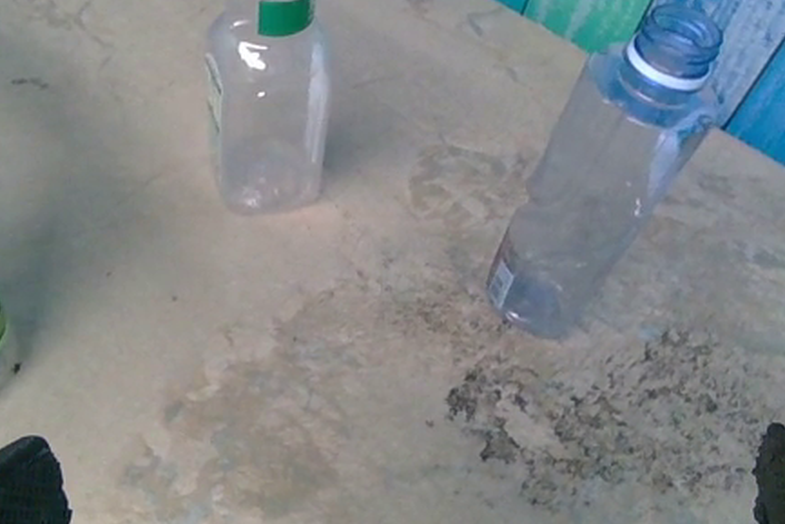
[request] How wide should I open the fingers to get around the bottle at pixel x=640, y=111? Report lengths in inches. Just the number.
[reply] 2.0
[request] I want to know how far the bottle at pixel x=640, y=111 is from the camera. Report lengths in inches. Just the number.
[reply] 10.5
